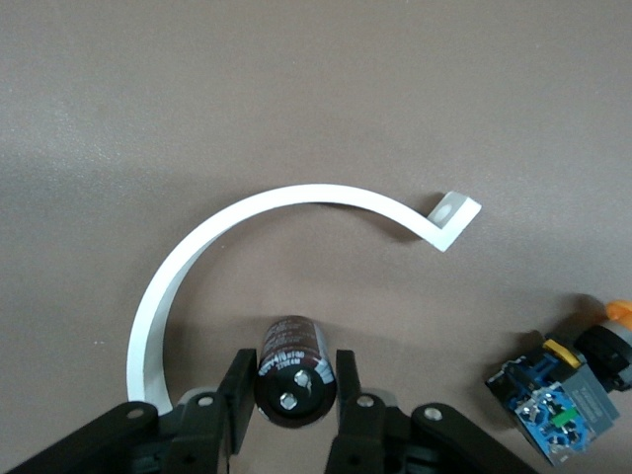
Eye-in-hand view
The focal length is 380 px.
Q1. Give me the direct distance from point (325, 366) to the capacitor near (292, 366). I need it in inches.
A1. 0.5

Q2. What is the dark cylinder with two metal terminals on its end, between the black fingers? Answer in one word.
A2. Capacitor

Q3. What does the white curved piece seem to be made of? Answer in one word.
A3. Plastic

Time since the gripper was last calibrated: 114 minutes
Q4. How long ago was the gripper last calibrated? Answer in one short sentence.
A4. It was last calibrated 114 minutes ago.

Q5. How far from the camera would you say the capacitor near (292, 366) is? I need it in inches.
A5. 5.4

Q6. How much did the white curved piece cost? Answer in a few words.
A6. Can't tell from the photo.

